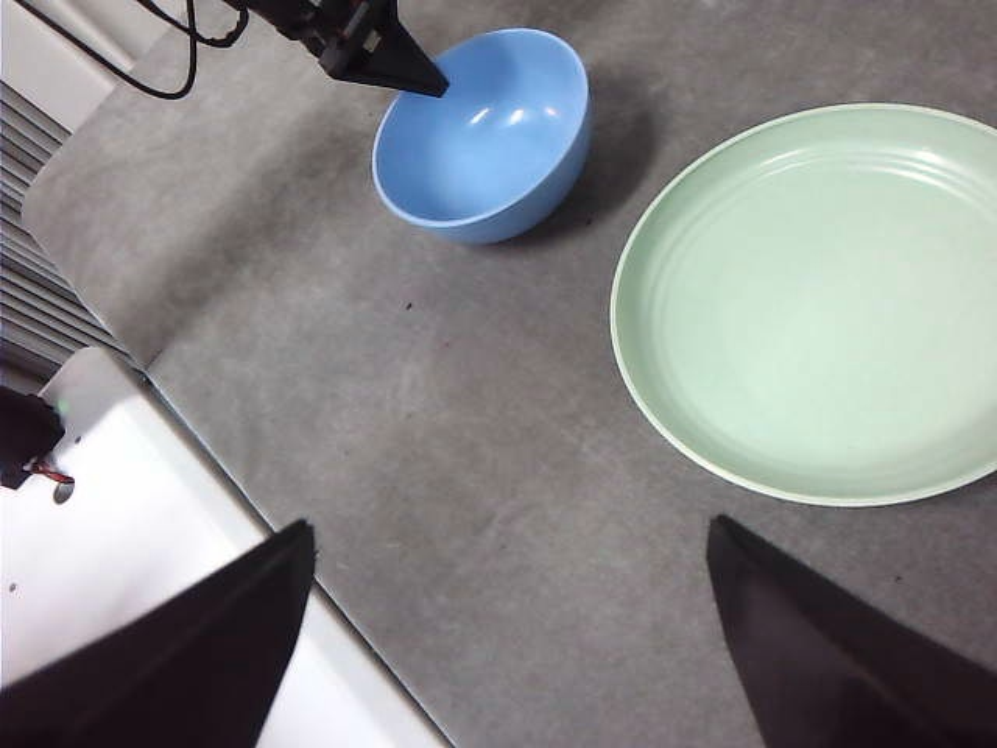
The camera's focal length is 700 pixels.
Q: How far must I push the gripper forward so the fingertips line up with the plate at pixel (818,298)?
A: Approx. 22.2 cm.
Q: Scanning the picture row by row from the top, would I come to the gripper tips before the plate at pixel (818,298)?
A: No.
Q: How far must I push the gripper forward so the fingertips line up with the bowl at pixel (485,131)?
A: Approx. 38.0 cm.
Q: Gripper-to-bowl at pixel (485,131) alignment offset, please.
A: Left: 1.7 cm and up: 5.2 cm.
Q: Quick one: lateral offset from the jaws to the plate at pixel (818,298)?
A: Right: 14.6 cm.
